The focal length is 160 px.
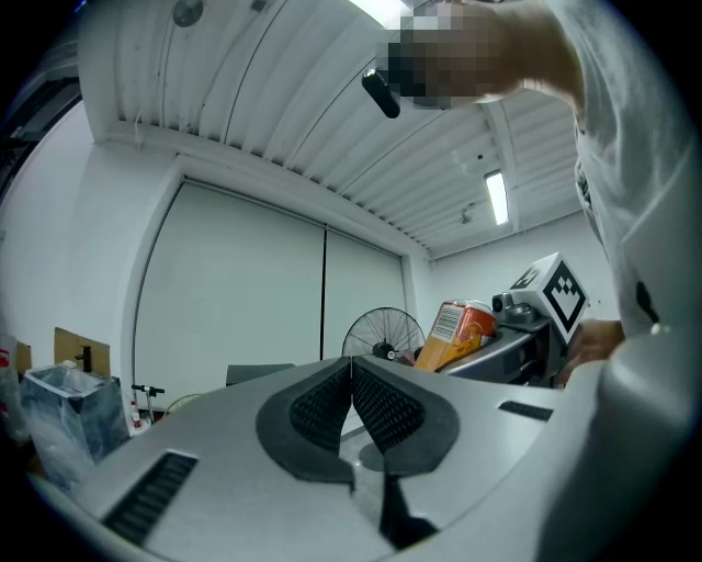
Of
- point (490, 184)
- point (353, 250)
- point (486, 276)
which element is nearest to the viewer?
point (490, 184)

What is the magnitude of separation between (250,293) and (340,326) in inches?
42.12

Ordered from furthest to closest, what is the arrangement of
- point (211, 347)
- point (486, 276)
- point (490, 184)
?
point (486, 276), point (490, 184), point (211, 347)

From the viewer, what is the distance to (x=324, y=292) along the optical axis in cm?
189.8

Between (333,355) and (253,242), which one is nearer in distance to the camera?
(253,242)

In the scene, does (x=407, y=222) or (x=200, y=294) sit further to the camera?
(x=407, y=222)

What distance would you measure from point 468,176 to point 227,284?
111.77 inches

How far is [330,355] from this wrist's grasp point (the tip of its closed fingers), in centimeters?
187.6

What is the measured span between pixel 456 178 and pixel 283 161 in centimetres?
200.5

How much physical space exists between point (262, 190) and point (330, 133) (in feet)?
2.843

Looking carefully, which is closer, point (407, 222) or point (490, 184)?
point (490, 184)

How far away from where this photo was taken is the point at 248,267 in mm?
1410

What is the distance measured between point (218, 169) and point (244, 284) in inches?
45.21

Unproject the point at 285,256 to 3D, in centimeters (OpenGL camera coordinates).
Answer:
(-70.4, 26.0, -167.8)

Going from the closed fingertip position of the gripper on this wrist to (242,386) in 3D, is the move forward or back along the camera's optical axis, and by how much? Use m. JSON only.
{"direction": "back", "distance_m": 0.044}

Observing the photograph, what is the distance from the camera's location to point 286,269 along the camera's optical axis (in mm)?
1661

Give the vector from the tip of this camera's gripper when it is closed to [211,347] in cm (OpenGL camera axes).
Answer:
(-117.1, -49.8, -96.0)

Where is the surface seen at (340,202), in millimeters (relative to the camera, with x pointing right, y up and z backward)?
(-146, 991, -1977)

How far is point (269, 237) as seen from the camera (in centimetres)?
158.8

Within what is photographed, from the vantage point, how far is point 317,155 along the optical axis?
4.737ft

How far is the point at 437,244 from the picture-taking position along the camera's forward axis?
3.124 meters

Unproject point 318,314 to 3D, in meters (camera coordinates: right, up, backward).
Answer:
(-0.373, -0.377, -1.803)

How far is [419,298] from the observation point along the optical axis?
114.54 inches

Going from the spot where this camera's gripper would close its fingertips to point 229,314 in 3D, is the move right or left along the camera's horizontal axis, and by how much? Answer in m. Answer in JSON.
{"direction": "left", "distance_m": 1.067}

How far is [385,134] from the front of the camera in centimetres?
123.0

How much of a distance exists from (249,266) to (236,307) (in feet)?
1.330

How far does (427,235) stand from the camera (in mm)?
2841
